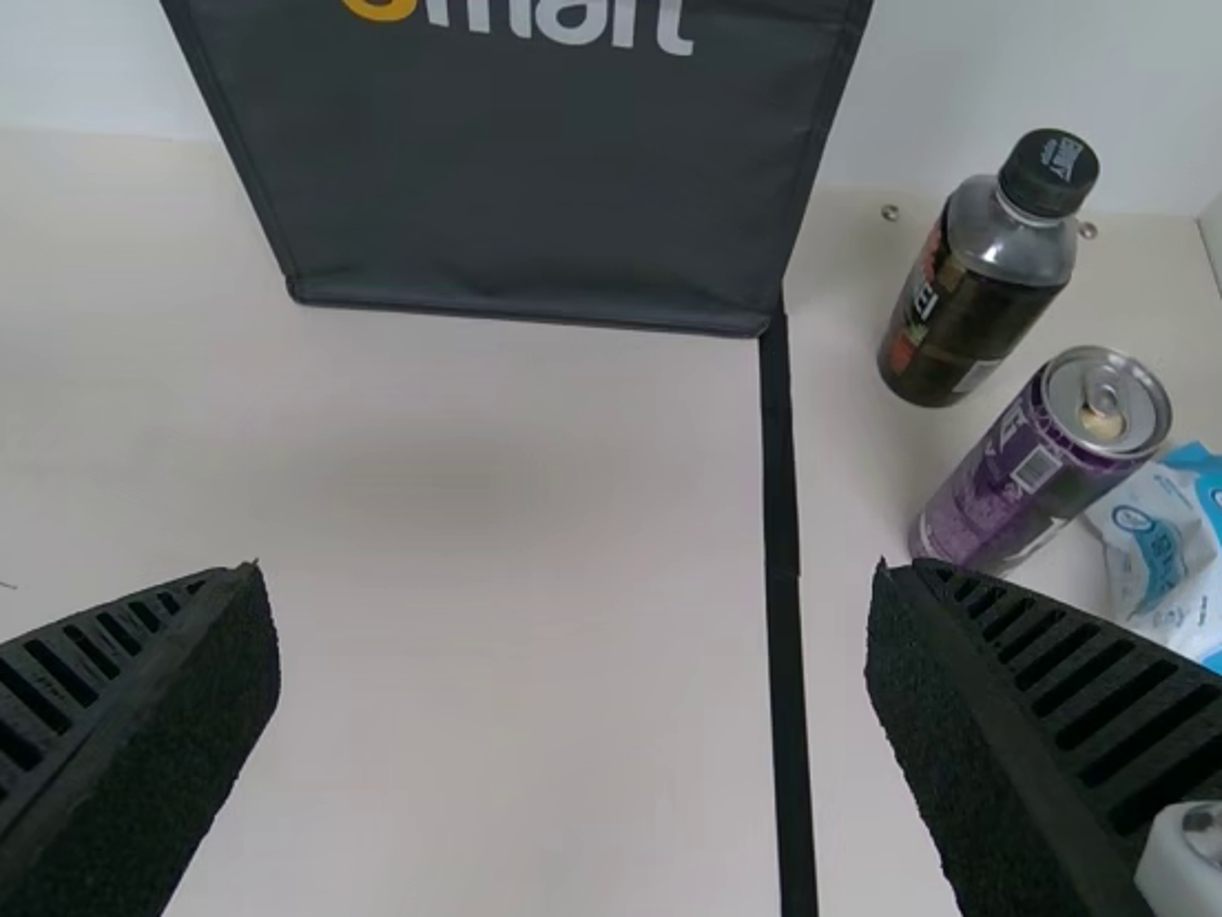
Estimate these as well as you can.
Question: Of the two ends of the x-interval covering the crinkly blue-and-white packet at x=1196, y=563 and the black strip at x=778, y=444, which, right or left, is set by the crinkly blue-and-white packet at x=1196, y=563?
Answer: Right.

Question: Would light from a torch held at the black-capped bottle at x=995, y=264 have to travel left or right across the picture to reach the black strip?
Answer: Left.

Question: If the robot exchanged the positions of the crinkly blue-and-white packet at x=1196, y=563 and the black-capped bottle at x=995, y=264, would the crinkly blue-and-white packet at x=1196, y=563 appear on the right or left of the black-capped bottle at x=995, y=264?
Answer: Left.

